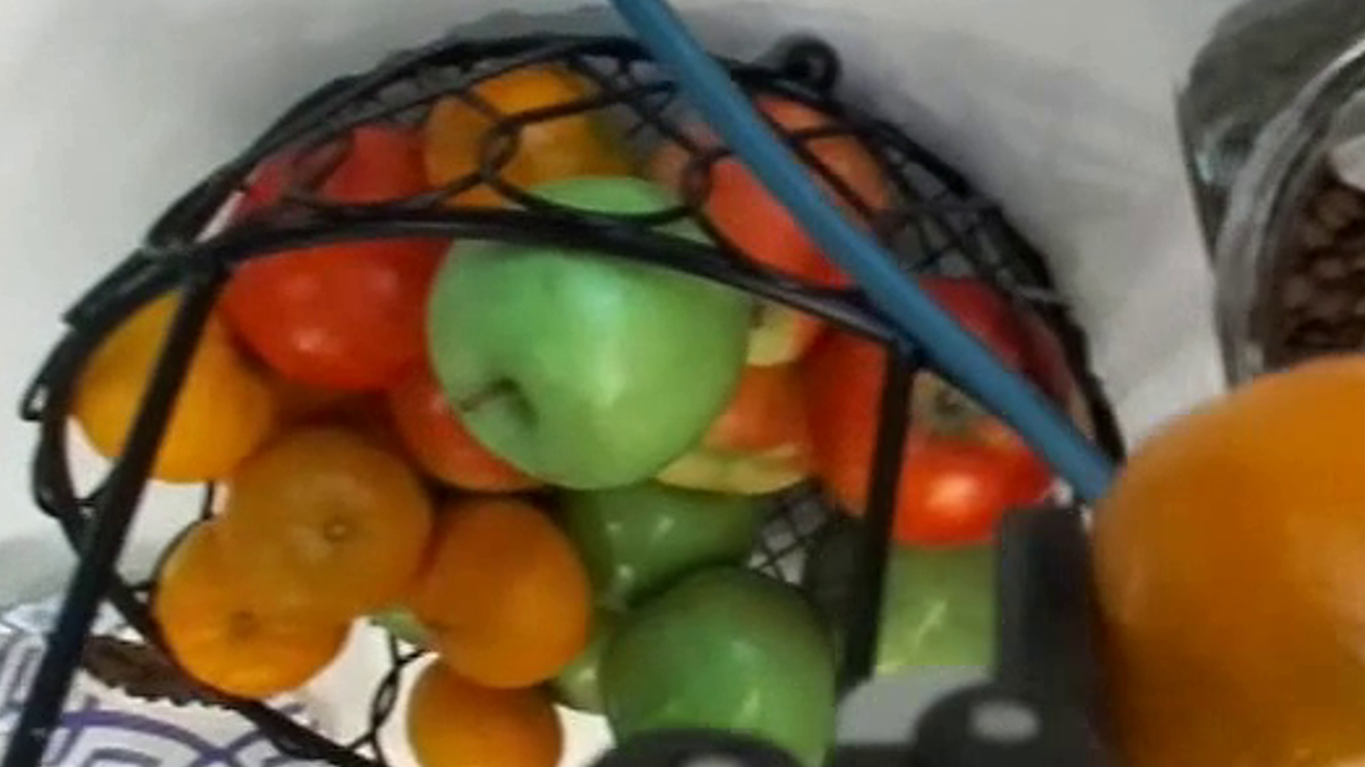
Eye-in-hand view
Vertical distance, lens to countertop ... 0.377 m.
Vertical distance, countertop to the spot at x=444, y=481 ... 0.076 m.
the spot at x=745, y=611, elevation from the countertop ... 0.082 m.
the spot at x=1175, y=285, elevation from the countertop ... 0.000 m.
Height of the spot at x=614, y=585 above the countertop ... 0.079 m.
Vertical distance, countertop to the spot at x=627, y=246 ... 0.103 m.
